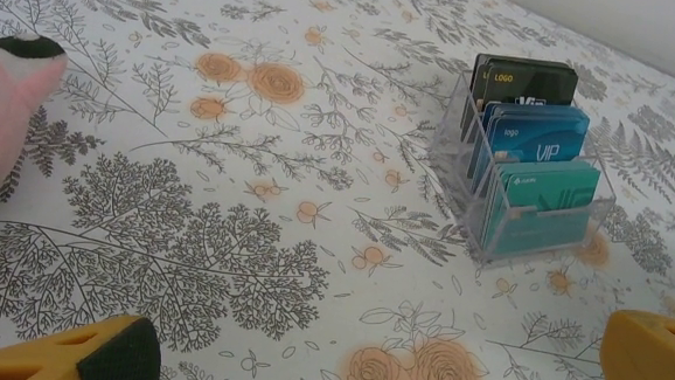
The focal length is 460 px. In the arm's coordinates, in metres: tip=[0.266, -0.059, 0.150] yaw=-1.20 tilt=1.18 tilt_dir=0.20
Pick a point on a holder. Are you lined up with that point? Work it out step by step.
Holder: pixel (526, 232)
Going straight down, the gripper lands: below the image
Gap right in the image ~ 0.152 m
Gap up in the image ~ 0.126 m
Image right, in the arm's axes = (cos(yaw), sin(yaw)) = (cos(-1.20), sin(-1.20)) = (0.362, -0.932)
Image up, in the arm's axes = (-sin(yaw), cos(yaw)) = (0.932, 0.362)
Move = gap right * image right + gap up * image up = 0.152 * (0.362, -0.932) + 0.126 * (0.932, 0.362) = (0.172, -0.096) m
Target = tip + move = (0.266, -0.059) + (0.172, -0.096) = (0.438, -0.155) m
Distance to move = sqrt(0.172**2 + (-0.096)**2) = 0.197 m
Lined up (within 0.02 m)? 0.197 >= 0.02, so no
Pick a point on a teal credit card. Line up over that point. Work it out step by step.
Teal credit card: pixel (562, 185)
Going straight down, the gripper lands: below the image
Gap right in the image ~ 0.173 m
Gap up in the image ~ 0.154 m
Image right, in the arm's axes = (cos(yaw), sin(yaw)) = (cos(-1.20), sin(-1.20)) = (0.362, -0.932)
Image up, in the arm's axes = (-sin(yaw), cos(yaw)) = (0.932, 0.362)
Move = gap right * image right + gap up * image up = 0.173 * (0.362, -0.932) + 0.154 * (0.932, 0.362) = (0.206, -0.105) m
Target = tip + move = (0.266, -0.059) + (0.206, -0.105) = (0.472, -0.164) m
Distance to move = sqrt(0.206**2 + (-0.105)**2) = 0.231 m
Already lined up (within 0.02 m)? 0.231 >= 0.02, so no
